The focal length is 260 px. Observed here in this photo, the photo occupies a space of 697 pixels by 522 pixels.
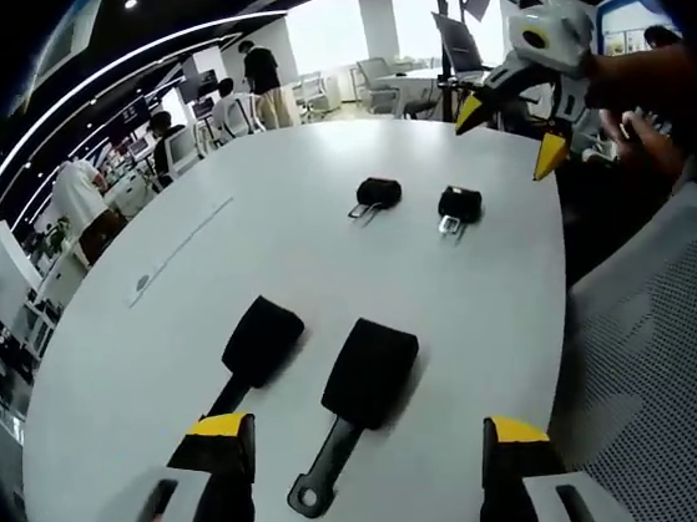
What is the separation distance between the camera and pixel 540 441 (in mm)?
59

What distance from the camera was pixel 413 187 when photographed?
14.03 inches

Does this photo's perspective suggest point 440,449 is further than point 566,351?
No

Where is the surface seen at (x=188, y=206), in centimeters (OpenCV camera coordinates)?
(-35.5, -13.1, 50.5)

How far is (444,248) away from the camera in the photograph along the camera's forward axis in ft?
0.87

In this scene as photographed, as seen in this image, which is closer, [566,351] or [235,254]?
[566,351]

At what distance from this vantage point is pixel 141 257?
16.39 inches

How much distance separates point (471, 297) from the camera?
217 millimetres

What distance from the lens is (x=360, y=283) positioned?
0.834ft

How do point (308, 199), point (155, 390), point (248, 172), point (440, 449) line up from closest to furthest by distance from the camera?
1. point (440, 449)
2. point (155, 390)
3. point (308, 199)
4. point (248, 172)

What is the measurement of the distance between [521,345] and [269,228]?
0.33 m

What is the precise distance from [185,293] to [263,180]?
0.27 m

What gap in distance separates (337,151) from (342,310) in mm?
379

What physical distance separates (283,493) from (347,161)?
0.48 meters

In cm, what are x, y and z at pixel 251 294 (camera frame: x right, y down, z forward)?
(-10.6, 3.5, 27.4)

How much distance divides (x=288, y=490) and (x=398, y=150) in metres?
0.51

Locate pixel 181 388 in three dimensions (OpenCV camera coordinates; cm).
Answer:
(-17.4, 12.2, 20.7)

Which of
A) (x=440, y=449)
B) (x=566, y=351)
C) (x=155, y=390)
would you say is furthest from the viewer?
(x=155, y=390)

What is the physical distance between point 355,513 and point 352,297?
0.607 feet

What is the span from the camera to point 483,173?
1.182ft

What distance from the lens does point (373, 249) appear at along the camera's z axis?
11.14 inches

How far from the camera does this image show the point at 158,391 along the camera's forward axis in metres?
0.21

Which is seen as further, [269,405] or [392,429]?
[269,405]
